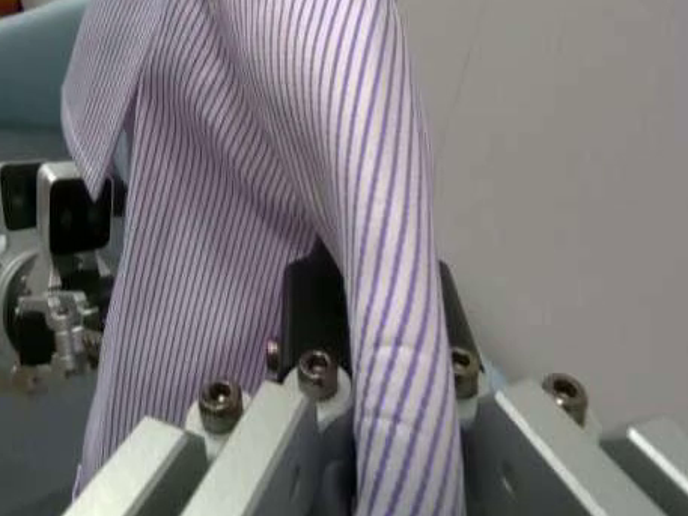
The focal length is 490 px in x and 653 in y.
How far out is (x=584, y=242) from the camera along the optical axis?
0.567m

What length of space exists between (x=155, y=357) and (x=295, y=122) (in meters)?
0.079

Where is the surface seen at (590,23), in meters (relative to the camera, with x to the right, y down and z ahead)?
(0.265, -0.190, 0.543)

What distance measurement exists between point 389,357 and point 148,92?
10.7cm

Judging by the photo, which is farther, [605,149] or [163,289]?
[605,149]

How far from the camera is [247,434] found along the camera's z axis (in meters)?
0.075

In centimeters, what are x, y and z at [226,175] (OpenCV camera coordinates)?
(-3.6, -1.9, 14.6)

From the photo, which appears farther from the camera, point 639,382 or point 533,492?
point 639,382

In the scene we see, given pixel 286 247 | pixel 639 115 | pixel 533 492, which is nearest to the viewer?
pixel 533 492

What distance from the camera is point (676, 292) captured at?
0.510 meters

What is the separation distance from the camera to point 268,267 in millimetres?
147

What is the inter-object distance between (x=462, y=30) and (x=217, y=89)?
22.55 inches

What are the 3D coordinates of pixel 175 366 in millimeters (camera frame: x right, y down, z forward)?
(-54, 26, 152)

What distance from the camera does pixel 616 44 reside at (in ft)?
1.730

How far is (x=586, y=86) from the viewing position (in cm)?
55.1

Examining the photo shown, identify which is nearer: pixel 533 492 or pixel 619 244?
pixel 533 492

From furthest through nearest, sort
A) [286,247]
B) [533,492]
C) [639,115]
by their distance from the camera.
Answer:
[639,115] > [286,247] > [533,492]

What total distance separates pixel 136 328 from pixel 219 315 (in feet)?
0.093

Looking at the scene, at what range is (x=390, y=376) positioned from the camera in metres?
0.088

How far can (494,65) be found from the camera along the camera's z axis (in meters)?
0.625

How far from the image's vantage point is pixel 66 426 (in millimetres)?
790

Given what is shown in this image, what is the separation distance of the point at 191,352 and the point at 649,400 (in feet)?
1.769

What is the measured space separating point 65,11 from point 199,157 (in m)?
1.434
